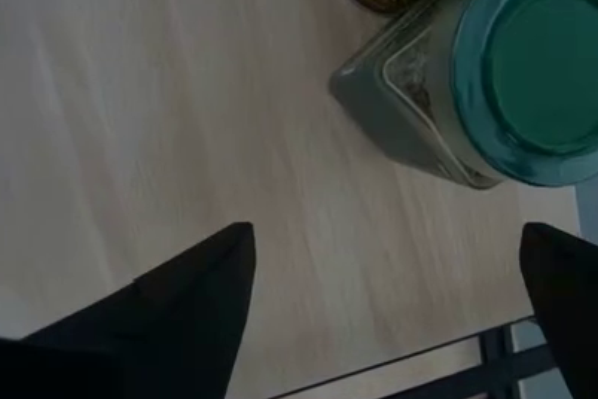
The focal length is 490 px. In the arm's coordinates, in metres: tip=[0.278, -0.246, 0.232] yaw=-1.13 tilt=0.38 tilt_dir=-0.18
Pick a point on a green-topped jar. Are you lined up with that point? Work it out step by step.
Green-topped jar: pixel (549, 67)
Going straight down, the gripper lands at: (321, 198)
Offset right in the image: about 0.023 m
Offset up in the image: about 0.037 m
Image right, in the arm's axes = (cos(yaw), sin(yaw)) = (cos(-1.13), sin(-1.13)) = (0.427, -0.904)
Image up, in the arm's axes = (-sin(yaw), cos(yaw)) = (0.904, 0.427)
Move = offset right * image right + offset up * image up = 0.023 * (0.427, -0.904) + 0.037 * (0.904, 0.427) = (0.043, -0.005) m
New position = tip + move = (0.278, -0.246) + (0.043, -0.005) = (0.321, -0.251) m
Distance to move = sqrt(0.043^2 + (-0.005)^2) = 0.043 m
Lined up (within 0.02 m)? 0.043 >= 0.02, so no
